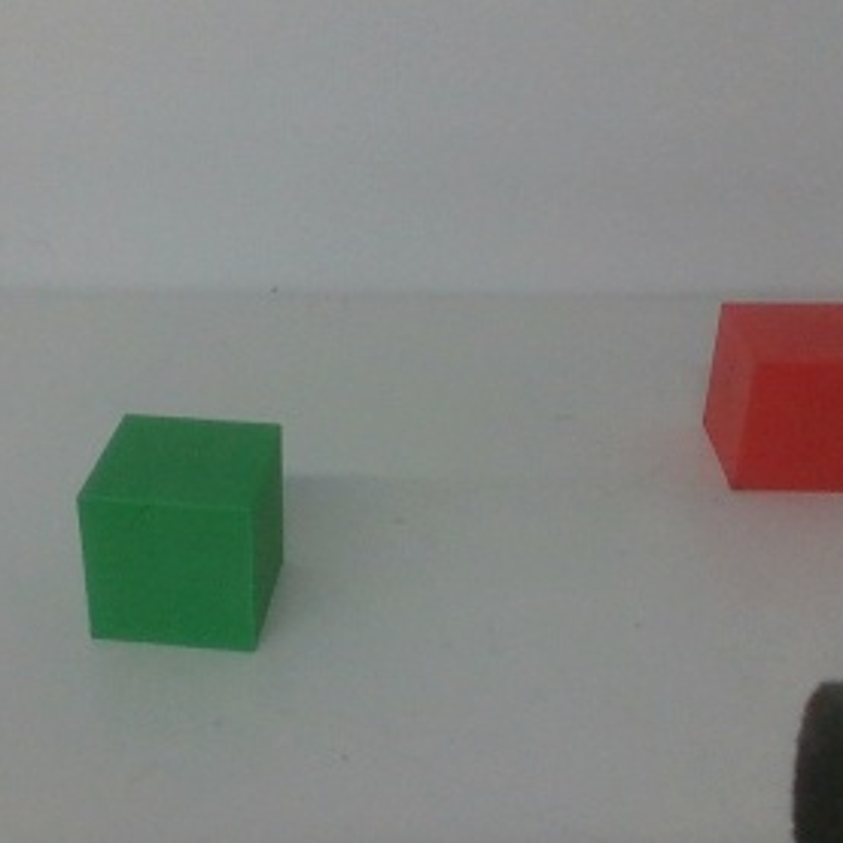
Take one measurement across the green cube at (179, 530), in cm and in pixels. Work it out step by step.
Actual size: about 6.7 cm
Opposite edges: (171, 642), (187, 420)
Size in pixels = sqrt((187 - 171)^2 + (642 - 420)^2) = 223 px
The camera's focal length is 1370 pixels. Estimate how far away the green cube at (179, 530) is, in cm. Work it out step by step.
Distance = focal length * actual size / size in pixels = 1370 * 6.7 / 223 = 41.2 cm
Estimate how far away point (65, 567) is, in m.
0.439
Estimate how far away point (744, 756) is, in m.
0.364
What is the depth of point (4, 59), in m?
0.580
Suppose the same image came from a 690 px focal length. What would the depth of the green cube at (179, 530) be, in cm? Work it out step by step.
Distance = focal length * actual size / size in pixels = 690 * 6.7 / 223 = 20.7 cm
